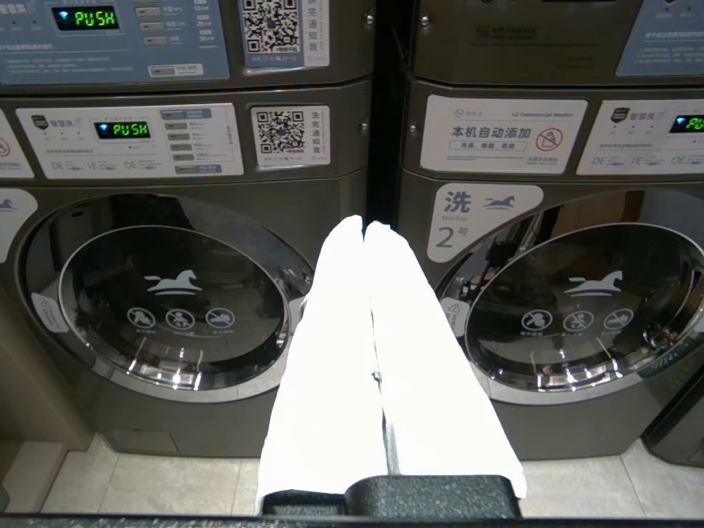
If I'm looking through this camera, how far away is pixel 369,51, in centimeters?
Its depth is about 60.8 centimeters.

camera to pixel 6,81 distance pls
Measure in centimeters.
Roughly 57.2 centimeters from the viewpoint.

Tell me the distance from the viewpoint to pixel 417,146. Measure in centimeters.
About 68.5 centimeters from the camera.

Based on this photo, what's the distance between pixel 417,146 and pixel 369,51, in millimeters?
Roughly 146 millimeters in a straight line.

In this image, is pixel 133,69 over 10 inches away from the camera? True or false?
True.

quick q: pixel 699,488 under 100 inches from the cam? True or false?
True.

